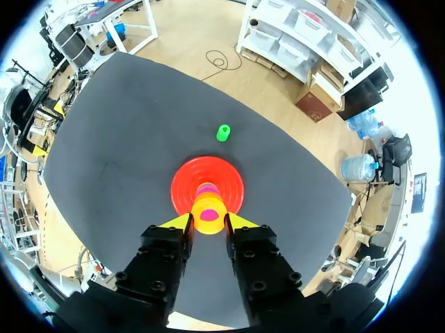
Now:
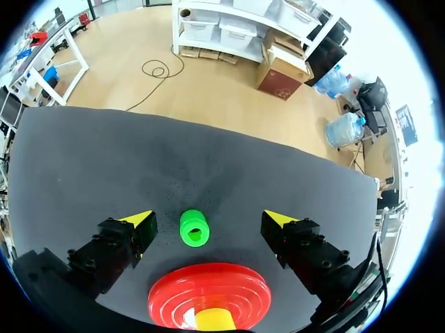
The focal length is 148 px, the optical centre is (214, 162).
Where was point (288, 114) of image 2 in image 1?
[313, 134]
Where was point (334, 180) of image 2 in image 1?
[304, 160]
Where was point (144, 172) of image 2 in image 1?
[209, 111]
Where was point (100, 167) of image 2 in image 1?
[187, 102]
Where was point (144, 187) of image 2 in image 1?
[207, 116]
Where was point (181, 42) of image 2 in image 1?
[244, 44]
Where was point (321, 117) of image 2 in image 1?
[342, 150]
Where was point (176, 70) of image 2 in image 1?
[234, 66]
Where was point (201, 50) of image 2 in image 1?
[259, 57]
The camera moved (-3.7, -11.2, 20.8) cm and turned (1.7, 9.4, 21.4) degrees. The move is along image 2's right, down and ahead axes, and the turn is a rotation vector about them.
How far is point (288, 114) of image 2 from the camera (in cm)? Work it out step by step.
Match in image 1: (313, 134)
Lens distortion: too large to triangulate
Depth by eye ≈ 113.1 cm
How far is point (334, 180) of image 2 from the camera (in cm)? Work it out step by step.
Match in image 1: (304, 160)
Lens distortion: too large to triangulate
Depth by eye ≈ 20.3 cm
